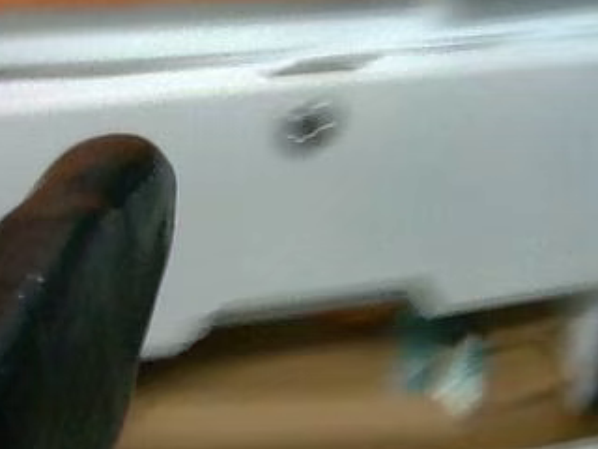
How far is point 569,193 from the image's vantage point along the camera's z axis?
14.71 inches

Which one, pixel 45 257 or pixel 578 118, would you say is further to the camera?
pixel 578 118

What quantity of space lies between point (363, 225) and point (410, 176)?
35mm

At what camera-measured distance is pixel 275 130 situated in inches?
13.30

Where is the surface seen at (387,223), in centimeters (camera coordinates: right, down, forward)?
(4.4, -0.1, 37.6)

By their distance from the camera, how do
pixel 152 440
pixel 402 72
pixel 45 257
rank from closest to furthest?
pixel 45 257 < pixel 402 72 < pixel 152 440

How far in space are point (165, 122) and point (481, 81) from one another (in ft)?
0.46

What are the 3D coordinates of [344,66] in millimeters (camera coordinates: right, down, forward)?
(20, -69, 328)

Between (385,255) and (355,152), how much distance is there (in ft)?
0.22

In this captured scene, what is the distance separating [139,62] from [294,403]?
9.59 inches

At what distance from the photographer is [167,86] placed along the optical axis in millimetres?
321

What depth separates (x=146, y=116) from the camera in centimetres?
32.7

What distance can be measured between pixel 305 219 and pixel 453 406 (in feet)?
0.65

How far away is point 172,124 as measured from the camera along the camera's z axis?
331 millimetres

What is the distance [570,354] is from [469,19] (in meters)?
0.27

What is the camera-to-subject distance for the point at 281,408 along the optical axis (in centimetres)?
48.4

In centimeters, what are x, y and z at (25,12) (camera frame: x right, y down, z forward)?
(-11.4, -8.9, 32.2)

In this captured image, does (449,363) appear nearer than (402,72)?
No

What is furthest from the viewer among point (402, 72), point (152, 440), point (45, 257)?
point (152, 440)

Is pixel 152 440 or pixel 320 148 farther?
pixel 152 440

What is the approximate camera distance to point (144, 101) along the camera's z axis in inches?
12.71

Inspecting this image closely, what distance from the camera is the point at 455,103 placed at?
1.102 feet

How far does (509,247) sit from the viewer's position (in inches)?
15.48
